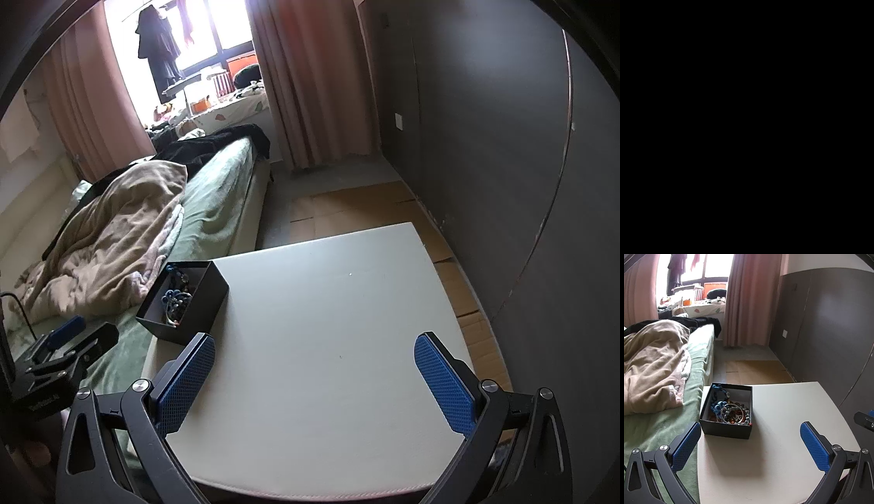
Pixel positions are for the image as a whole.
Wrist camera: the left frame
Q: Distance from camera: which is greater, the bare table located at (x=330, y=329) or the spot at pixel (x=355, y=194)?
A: It's the spot at pixel (x=355, y=194).
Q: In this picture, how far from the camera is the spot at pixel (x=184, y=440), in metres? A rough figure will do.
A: I'd estimate 0.19 m.
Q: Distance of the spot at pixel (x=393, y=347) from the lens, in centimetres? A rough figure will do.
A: 24 cm from the camera.
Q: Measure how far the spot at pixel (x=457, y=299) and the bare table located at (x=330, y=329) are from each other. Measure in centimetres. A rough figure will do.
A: It comes to 65 cm.
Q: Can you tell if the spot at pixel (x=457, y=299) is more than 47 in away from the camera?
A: nope
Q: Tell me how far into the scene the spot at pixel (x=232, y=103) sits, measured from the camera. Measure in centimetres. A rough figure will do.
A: Maybe 130 cm.
